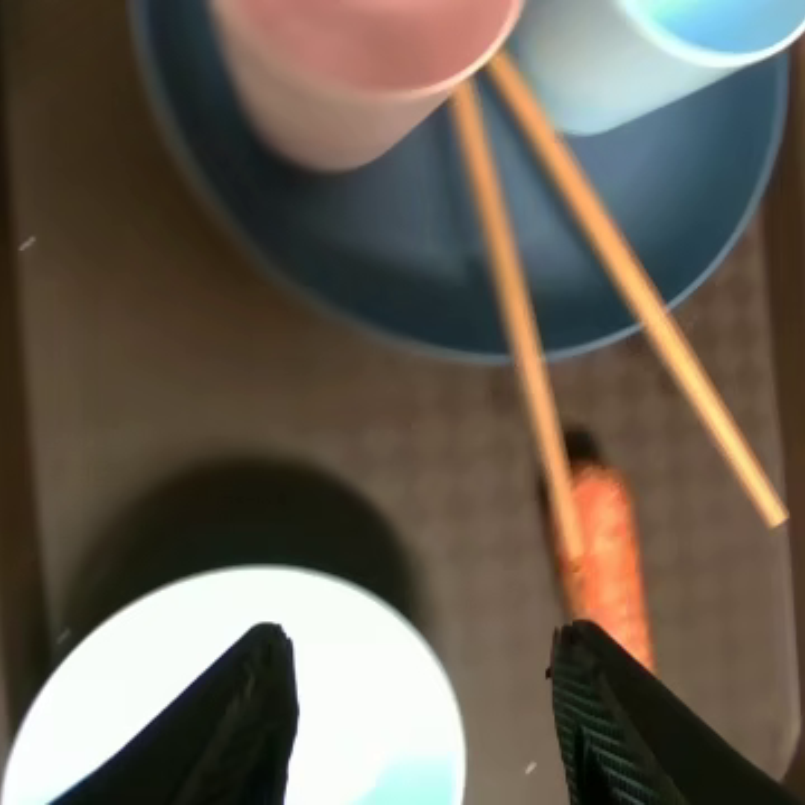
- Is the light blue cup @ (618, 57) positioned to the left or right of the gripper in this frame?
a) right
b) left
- a
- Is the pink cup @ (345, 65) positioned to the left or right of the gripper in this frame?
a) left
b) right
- a
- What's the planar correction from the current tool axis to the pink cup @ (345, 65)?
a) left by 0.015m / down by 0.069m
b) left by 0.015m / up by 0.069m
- b
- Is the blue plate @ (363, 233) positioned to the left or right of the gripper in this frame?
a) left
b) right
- a
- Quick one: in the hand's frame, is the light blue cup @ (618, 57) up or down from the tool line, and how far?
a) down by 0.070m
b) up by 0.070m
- b
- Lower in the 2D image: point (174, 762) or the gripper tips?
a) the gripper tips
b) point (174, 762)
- b
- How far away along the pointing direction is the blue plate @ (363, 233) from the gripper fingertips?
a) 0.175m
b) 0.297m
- a
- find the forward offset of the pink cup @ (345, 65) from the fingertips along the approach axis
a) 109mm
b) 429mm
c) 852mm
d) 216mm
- a
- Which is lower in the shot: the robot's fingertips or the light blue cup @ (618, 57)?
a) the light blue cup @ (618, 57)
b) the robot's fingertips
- b
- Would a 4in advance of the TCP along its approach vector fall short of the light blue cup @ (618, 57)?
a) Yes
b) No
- a
